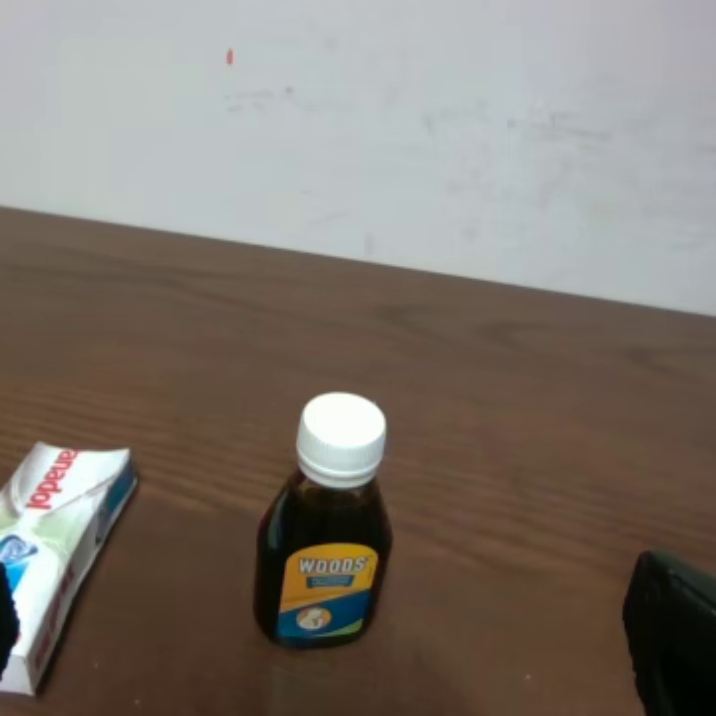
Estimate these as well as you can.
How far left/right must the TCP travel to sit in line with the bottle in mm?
That's 7 millimetres to the right.

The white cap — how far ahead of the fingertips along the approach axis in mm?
119 millimetres more.

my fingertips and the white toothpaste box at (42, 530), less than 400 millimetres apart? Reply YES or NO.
YES

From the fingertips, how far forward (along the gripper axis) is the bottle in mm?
109 millimetres from the fingertips.

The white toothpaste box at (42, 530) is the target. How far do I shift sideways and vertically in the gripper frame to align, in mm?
Move the gripper 110 millimetres to the left and 110 millimetres down.

